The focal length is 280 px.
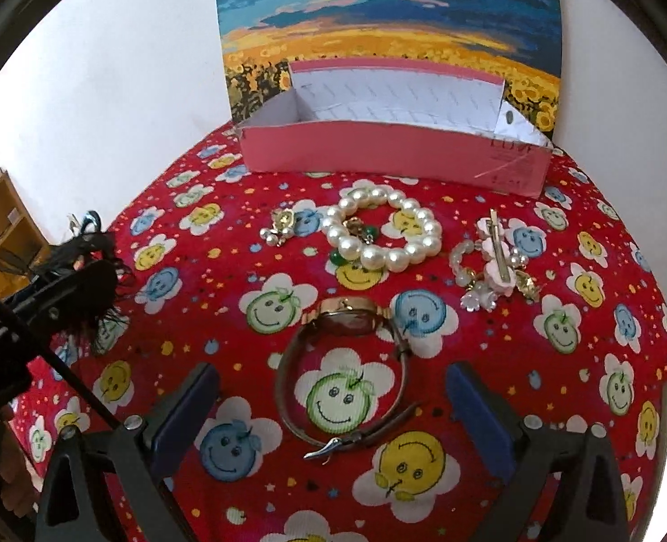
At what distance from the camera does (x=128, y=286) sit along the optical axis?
6.40 inches

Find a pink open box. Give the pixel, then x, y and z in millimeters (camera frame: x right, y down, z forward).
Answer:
(394,154), at (47, -92, 199)

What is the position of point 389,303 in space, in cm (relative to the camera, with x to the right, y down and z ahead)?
(2.8, 1.6, 13.5)

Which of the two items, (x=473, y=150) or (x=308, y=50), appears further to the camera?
(x=308, y=50)

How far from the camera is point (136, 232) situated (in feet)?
0.681

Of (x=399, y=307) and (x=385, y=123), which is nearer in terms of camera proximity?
(x=399, y=307)

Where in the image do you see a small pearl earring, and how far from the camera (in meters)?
(282, 226), 0.183 meters

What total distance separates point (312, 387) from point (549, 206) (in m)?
0.238

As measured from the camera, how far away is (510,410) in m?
0.066

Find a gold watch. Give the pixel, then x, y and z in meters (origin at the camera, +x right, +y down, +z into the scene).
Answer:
[344, 361], at (0.005, 0.039, 0.117)

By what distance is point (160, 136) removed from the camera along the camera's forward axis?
0.479 metres

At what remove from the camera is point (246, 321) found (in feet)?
0.443

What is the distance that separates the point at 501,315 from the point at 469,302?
2.1 centimetres

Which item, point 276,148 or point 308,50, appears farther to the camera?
point 308,50

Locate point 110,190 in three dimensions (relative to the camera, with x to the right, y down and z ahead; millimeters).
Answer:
(-707, -268, 637)

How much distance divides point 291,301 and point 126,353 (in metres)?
0.109

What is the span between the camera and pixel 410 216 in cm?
18.0

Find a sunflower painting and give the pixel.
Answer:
(389, 33)

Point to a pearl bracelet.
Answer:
[385, 230]

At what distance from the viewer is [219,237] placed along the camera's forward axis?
186 millimetres

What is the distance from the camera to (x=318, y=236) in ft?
0.579

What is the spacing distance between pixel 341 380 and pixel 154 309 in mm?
123
